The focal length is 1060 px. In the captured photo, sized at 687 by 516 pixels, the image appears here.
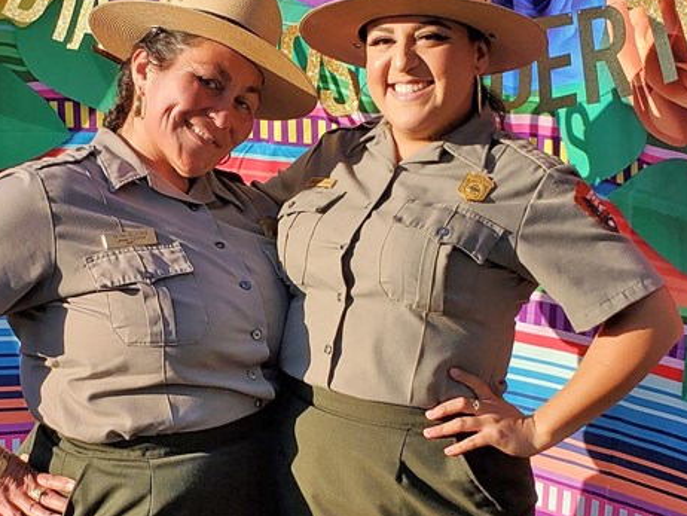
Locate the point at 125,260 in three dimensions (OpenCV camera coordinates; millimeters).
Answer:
(-400, 6, 1933)

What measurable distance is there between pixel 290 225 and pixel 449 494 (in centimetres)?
63

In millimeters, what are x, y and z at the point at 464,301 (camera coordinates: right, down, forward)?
(222, 79, 1953)

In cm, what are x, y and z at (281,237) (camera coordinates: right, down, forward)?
(-13, -4, 220)

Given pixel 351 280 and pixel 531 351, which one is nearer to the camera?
pixel 351 280

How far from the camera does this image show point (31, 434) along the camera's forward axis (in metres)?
2.10

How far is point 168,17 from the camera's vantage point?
2099mm

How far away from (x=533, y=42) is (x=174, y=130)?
2.43 feet

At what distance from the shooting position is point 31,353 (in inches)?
78.0

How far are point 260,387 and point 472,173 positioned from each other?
0.57 meters

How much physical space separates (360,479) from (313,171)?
679mm

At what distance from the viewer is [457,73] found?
6.71 ft

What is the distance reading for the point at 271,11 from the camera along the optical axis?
217cm

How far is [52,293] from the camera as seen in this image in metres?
1.92

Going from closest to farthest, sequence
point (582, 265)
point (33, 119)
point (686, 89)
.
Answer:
1. point (582, 265)
2. point (686, 89)
3. point (33, 119)

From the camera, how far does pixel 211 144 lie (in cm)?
208

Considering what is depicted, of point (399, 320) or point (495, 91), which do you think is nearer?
point (399, 320)

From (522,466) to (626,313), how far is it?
371mm

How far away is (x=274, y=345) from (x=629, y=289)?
0.69m

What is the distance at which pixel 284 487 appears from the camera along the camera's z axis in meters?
2.08

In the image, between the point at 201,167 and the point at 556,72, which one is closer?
the point at 201,167

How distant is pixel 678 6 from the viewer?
2.44m

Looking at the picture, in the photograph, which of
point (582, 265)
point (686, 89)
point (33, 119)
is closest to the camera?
point (582, 265)
